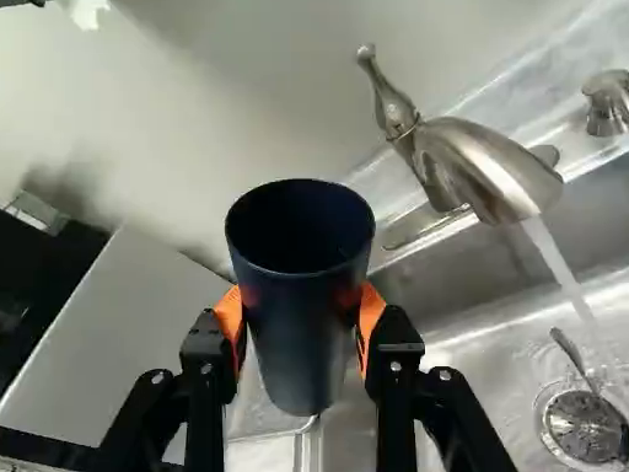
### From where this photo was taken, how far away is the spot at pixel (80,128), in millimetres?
about 486 mm

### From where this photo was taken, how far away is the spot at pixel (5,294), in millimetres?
about 379 mm

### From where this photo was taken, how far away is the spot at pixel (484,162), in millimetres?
about 205 mm

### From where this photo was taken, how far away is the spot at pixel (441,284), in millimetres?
about 493 mm

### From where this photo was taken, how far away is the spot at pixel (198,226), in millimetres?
about 640 mm

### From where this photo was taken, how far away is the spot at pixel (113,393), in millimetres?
about 395 mm

